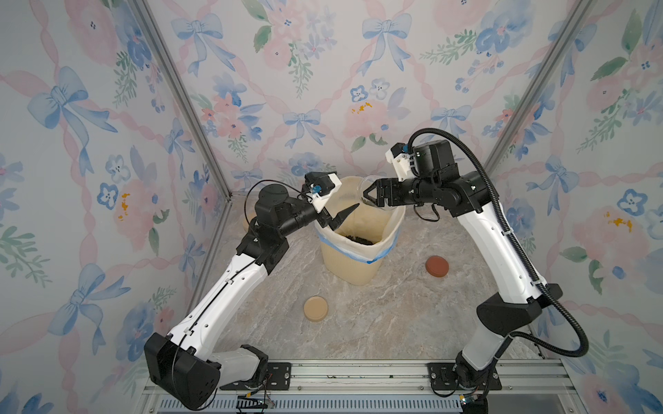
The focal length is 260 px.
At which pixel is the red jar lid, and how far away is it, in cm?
(438, 266), 97.6 cm
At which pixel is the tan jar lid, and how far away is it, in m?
(316, 309), 0.867 m
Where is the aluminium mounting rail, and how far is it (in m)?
(427, 385), 0.760 m
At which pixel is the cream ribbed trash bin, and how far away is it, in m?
(354, 273), 0.968 m
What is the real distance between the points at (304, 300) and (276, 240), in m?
0.42
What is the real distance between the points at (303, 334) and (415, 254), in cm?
51.9
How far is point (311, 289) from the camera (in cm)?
93.4
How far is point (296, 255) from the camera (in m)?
1.02
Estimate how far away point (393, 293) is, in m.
0.93
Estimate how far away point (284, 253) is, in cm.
54.8
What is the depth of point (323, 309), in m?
0.87
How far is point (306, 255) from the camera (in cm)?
102.7
